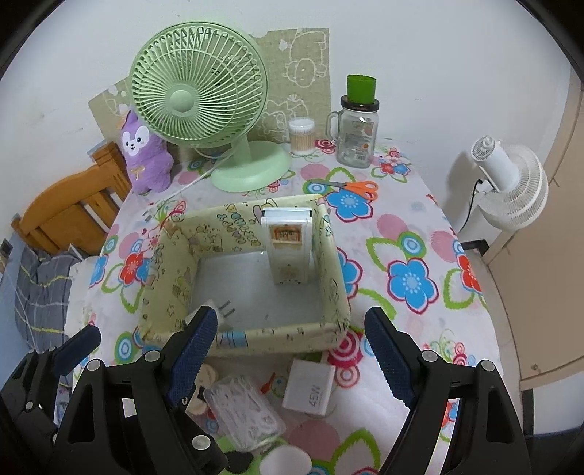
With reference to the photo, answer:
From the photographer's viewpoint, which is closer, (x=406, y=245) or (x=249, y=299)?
(x=249, y=299)

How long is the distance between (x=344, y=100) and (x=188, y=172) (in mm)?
383

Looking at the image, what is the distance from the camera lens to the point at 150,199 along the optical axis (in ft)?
1.46

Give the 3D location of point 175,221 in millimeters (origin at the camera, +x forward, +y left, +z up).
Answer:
(253, 144, 36)

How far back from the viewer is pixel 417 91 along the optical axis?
1.280 feet

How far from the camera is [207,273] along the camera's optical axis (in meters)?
0.30

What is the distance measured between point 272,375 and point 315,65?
0.55 metres

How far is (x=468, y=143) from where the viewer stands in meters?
0.49

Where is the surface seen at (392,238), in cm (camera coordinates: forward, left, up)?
(32.0, -15.6, 1.9)

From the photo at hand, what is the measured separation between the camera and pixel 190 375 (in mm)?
79

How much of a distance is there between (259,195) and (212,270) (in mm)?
167

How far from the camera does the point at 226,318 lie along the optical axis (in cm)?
26.7

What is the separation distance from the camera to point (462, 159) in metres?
0.55

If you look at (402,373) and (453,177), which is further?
(453,177)

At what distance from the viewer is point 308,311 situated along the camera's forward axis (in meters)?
0.27

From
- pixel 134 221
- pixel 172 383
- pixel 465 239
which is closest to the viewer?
pixel 172 383

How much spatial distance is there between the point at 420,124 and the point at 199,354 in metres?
0.67
